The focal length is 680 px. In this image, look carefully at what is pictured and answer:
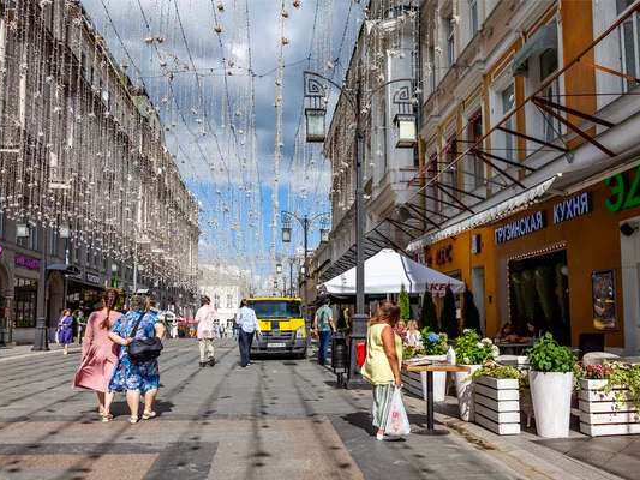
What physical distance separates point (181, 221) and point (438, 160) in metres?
37.8

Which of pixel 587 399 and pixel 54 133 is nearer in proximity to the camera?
pixel 587 399

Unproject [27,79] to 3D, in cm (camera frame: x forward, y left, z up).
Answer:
(2956, 1270, 695)

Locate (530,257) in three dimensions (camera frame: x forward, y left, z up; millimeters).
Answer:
(16675, -5187, -430)

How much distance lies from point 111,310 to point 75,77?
30.5m

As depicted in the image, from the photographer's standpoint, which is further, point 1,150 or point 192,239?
point 192,239

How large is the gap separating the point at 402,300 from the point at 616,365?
1174 centimetres

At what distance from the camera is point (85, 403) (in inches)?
414

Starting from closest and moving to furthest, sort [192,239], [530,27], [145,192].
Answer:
[530,27]
[145,192]
[192,239]

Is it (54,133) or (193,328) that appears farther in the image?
(193,328)

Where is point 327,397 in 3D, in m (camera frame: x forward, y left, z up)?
(11.38, -0.12, -2.65)

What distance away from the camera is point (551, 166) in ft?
47.5

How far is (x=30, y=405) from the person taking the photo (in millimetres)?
10325

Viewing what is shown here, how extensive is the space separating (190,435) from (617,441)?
467cm

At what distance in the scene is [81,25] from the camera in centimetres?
1636

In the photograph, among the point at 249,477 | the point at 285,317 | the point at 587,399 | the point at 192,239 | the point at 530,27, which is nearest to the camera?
the point at 249,477

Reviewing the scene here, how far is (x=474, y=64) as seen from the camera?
18920mm

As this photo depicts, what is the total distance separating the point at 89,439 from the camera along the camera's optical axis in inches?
294

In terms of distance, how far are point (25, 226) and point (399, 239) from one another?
17094 millimetres

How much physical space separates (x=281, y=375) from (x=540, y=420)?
9.34 meters

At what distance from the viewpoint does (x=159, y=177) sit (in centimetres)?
4343

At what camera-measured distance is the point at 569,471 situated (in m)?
5.85

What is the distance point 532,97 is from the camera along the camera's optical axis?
1101cm
